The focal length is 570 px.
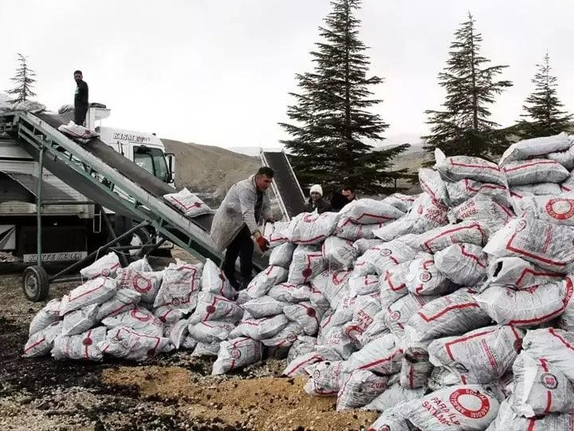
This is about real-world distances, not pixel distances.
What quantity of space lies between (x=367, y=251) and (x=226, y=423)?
1.78 m

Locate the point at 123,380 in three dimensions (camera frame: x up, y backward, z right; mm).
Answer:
(-1312, -4582, -1299)

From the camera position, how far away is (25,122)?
8.99 m

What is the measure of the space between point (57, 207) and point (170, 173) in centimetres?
204

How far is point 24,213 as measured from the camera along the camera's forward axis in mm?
9430

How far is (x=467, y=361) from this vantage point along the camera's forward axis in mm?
3019

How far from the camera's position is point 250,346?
16.1 ft

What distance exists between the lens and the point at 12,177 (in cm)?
926

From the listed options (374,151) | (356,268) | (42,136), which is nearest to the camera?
(356,268)

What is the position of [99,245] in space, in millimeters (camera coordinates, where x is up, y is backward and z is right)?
(-538, -10352, -3381)

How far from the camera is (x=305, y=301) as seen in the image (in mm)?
5062

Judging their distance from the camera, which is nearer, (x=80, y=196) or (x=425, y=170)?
(x=425, y=170)

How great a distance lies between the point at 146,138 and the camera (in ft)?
35.1

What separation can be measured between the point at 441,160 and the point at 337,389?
6.23 ft

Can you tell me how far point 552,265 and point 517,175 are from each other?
138 centimetres

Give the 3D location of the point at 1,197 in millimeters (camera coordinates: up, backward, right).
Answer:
(287, -9203, -4563)

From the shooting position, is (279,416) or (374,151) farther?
(374,151)

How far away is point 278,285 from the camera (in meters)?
5.29

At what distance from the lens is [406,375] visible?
332cm

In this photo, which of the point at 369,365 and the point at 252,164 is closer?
the point at 369,365

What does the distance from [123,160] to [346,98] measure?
16.8m

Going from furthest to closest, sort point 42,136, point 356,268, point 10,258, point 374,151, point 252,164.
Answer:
point 252,164
point 374,151
point 10,258
point 42,136
point 356,268

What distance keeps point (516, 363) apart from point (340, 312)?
189 cm
